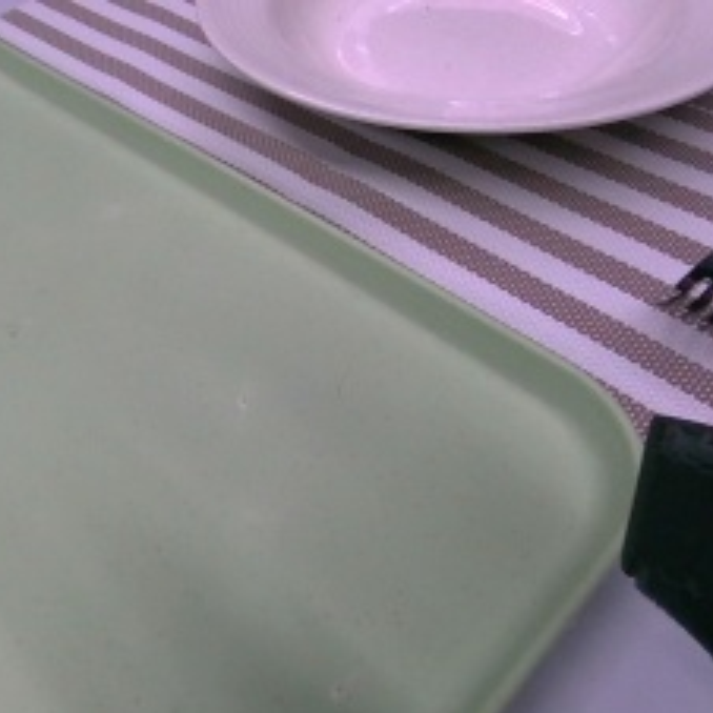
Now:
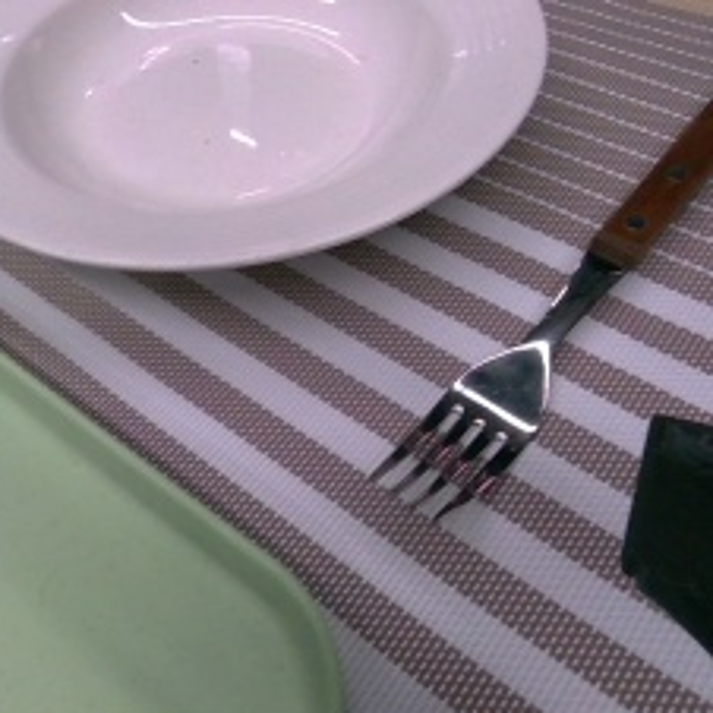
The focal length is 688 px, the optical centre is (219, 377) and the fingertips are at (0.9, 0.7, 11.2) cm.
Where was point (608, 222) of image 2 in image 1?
out of view
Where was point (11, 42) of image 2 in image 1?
out of view
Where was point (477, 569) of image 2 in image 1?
out of view
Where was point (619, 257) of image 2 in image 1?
out of view
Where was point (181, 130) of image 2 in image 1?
[422, 57]
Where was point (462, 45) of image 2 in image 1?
out of view
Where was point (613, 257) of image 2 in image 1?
out of view
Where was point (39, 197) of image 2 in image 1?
[300, 69]
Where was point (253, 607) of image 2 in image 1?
[538, 409]
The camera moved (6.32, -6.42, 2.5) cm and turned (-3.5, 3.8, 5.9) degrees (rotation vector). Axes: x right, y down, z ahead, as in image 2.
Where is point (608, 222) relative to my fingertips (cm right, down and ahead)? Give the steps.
Match in image 1: out of view, so can't triangulate
Depth by eye: about 20.0 cm
Right of the camera = (x - centre x) * depth / focal length = (608 - 219) * 20.0 / 688 = 11.3 cm
Down from the camera = (y - centre y) * depth / focal length = (222 - 377) * 20.0 / 688 = -4.5 cm
From the fingertips = (right, down, depth) - fingertips = (11.3, -4.5, 20.0) - (0.9, 0.7, 11.2) = (10.4, -5.2, 8.8) cm
Is that point where the fingertips would close? no
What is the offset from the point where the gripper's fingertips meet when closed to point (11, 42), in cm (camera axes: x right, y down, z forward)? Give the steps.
Match in image 1: out of view, so can't triangulate
Depth by eye: about 25.7 cm
Right of the camera: about -7.9 cm
Down from the camera: about -12.6 cm
From the fingertips = (right, down, depth) - fingertips = (-7.9, -12.6, 25.7) - (0.9, 0.7, 11.2) = (-8.8, -13.3, 14.5) cm
Is that point where the fingertips would close? no
